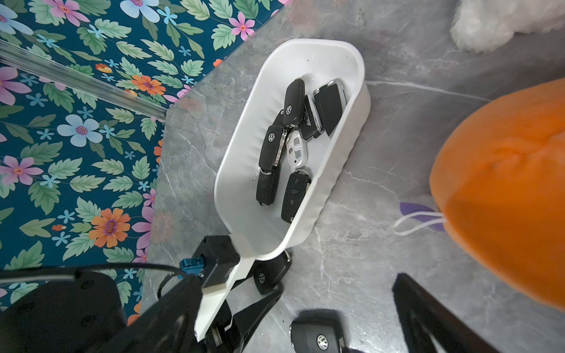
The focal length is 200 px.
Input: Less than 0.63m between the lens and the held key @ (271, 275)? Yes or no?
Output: Yes.
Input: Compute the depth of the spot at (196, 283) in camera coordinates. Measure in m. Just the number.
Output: 0.092
